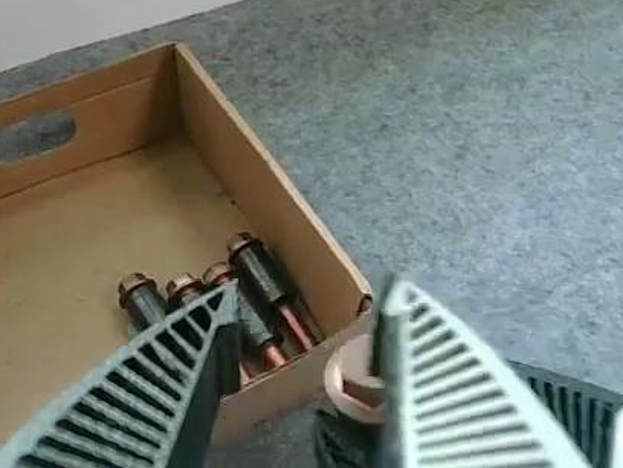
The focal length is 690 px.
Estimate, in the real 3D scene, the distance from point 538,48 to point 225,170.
25.8 cm
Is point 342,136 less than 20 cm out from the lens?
No
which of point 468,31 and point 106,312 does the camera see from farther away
The farther one is point 468,31.
